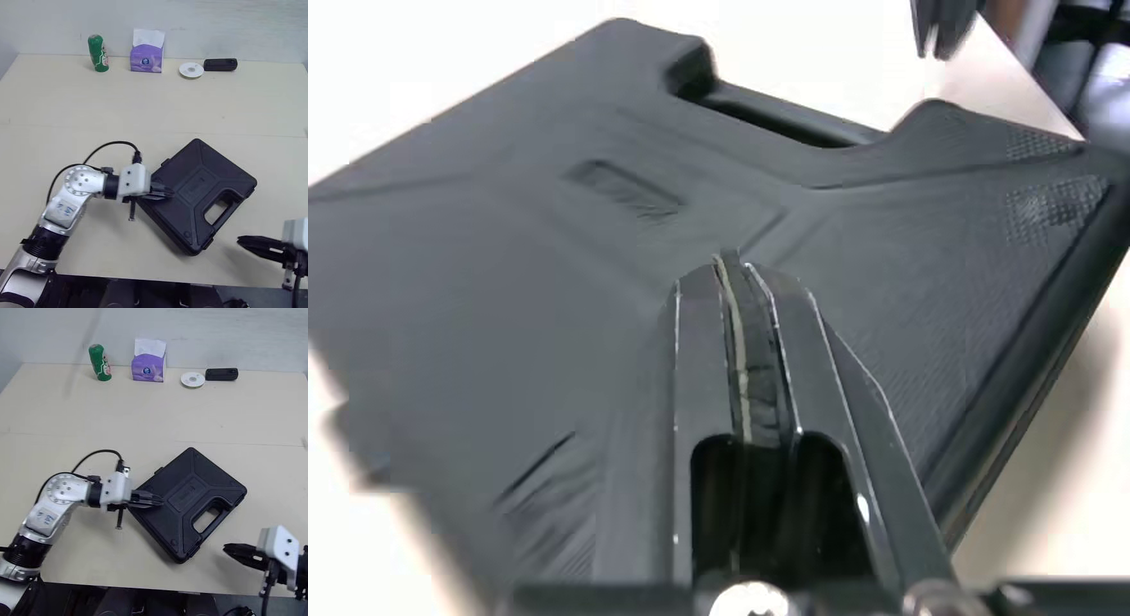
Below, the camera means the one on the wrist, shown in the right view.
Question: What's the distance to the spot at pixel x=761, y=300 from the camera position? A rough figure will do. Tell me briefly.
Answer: 7 cm or so.

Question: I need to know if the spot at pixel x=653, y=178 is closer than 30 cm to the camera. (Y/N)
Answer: Y

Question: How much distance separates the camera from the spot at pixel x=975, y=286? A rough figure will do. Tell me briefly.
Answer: I'd estimate 14 cm.

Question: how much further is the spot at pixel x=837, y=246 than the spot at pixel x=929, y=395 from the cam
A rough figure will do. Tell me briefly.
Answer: Looks like 3 cm.

